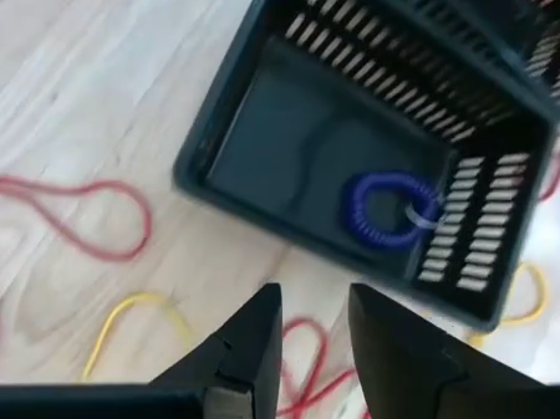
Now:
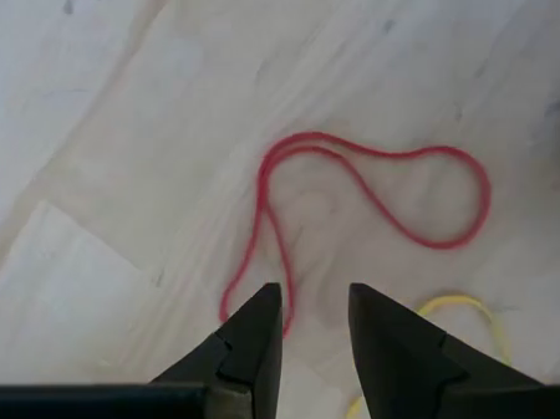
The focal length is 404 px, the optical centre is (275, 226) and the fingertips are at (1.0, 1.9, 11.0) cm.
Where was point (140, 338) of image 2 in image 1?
out of view
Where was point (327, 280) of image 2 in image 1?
[24, 300]
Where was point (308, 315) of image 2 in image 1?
[11, 335]
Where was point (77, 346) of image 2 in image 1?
out of view
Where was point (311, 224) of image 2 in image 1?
[3, 253]
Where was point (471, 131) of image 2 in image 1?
[129, 171]
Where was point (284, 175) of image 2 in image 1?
out of view
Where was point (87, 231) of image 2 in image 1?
out of view
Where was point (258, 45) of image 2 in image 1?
out of view
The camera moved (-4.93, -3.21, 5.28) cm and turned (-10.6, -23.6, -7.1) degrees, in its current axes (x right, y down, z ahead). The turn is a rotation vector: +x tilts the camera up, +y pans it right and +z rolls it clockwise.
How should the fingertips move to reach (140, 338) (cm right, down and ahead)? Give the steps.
Match in image 1: out of view, so can't triangulate
Estimated depth ≈ 16.3 cm
Right of the camera = (x - centre x) · depth / focal length = (140 - 275) · 16.3 / 404 = -5.4 cm
Down from the camera = (y - centre y) · depth / focal length = (338 - 226) · 16.3 / 404 = 4.5 cm
Offset = (right, down, depth) - fingertips = (-5.4, 4.5, 16.3) - (1.0, 1.9, 11.0) = (-6.4, 2.6, 5.3) cm
Between the fingers? no
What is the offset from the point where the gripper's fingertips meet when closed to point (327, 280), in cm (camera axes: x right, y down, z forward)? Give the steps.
Match in image 1: (24, 300)
Lens distortion: small
With the camera's turn undone = (24, 300) rotated by (10.6, 23.6, 7.1) degrees = (216, 201)
Disparity in x = 216 - 327 = -111 px
Pixels from centre = 216 - 275 = -59 px
Depth = (focal length · move right - pixels from centre · move ahead) / disparity = (404 · (-4.93) - (-59) · 5.28) / (-111) = (-1991.72 - (-311.52)) / (-111) = -1680.2 / (-111) = 15.1 cm
Right of the camera = (x - centre x) · depth / focal length = (327 - 275) · 15.1 / 404 = 1.9 cm
Down from the camera = (y - centre y) · depth / focal length = (280 - 226) · 15.1 / 404 = 2.0 cm
Offset = (right, down, depth) - fingertips = (1.9, 2.0, 15.1) - (1.0, 1.9, 11.0) = (0.9, 0.1, 4.1) cm
Between the fingers? no
